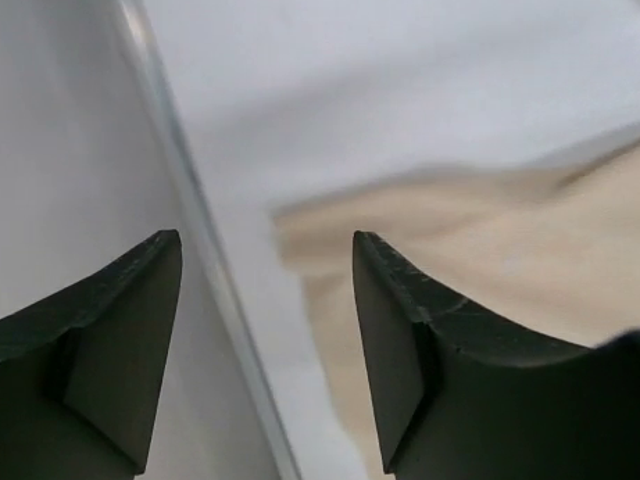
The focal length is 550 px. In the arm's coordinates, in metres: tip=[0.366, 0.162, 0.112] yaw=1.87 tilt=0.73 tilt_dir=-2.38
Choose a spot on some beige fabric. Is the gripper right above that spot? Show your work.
Beige fabric: at (589, 253)
Going straight down, the gripper lands at: (343, 177)
Gap right in the image: about 0.093 m
Gap up in the image: about -0.021 m
Image right, in the arm's axes = (cos(yaw), sin(yaw)) = (cos(1.87), sin(1.87)) = (-0.295, 0.956)
Image up, in the arm's axes = (-sin(yaw), cos(yaw)) = (-0.956, -0.295)
Move = gap right * image right + gap up * image up = 0.093 * (-0.295, 0.956) + (-0.021) * (-0.956, -0.295) = (-0.007, 0.095) m
Goal = tip + move = (0.366, 0.162) + (-0.007, 0.095) = (0.359, 0.257) m
Distance to move = sqrt((-0.007)^2 + 0.095^2) = 0.095 m
Lined up (within 0.02 m)? 0.095 >= 0.02, so no
